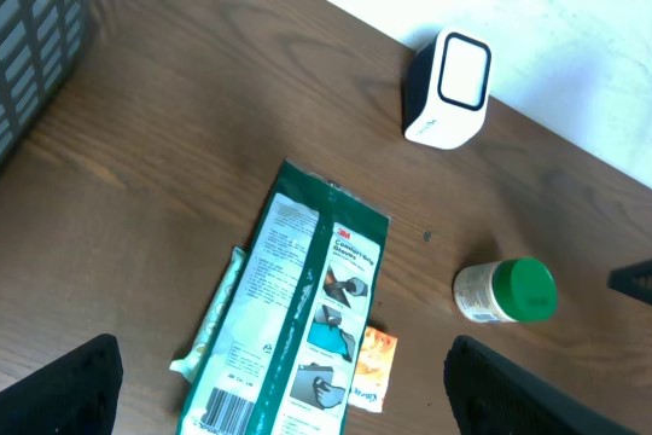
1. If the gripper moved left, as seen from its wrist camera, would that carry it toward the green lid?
no
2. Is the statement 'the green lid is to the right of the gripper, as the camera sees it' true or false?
true
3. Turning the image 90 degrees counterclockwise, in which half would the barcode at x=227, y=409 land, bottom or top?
bottom
